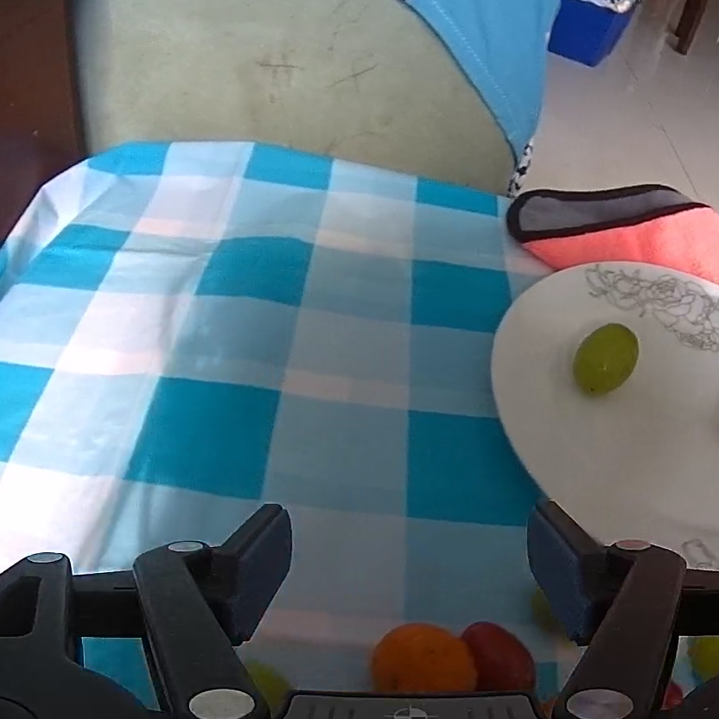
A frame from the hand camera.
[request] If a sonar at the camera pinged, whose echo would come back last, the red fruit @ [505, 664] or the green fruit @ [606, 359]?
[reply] The green fruit
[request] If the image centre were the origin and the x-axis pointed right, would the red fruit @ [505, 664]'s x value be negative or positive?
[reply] Positive
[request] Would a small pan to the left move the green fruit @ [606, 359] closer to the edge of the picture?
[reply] Yes
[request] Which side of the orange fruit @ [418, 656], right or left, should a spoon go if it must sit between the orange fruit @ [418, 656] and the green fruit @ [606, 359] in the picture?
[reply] Right
